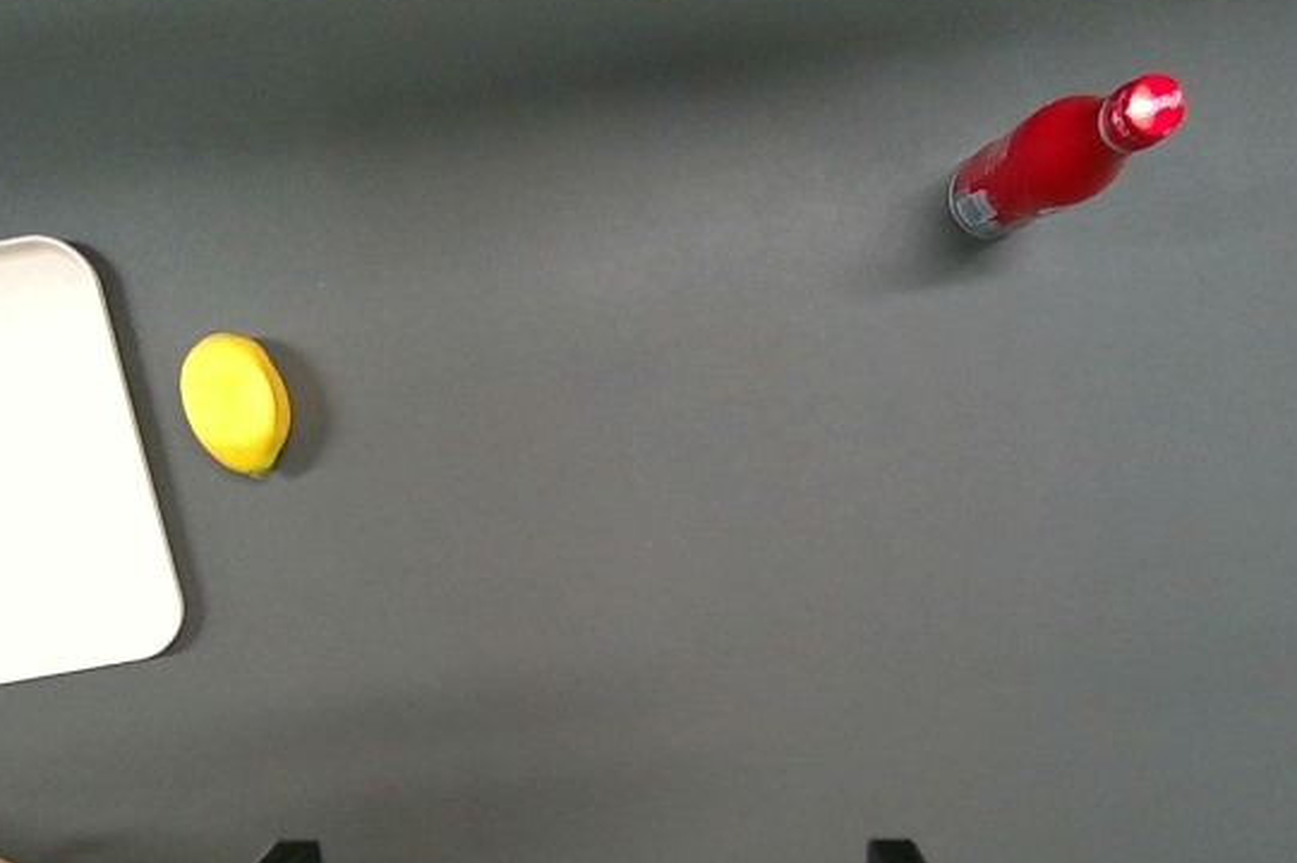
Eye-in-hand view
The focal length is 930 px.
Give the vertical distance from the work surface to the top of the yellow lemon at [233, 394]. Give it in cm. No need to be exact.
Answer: Roughly 4 centimetres.
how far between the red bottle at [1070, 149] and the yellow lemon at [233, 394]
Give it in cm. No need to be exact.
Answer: Roughly 47 centimetres.
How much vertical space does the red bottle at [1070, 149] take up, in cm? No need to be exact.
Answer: Roughly 18 centimetres.
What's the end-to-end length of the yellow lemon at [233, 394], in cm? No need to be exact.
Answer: Roughly 8 centimetres.
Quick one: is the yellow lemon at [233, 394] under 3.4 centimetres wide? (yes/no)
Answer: No.
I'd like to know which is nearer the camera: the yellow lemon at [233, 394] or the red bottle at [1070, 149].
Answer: The red bottle.
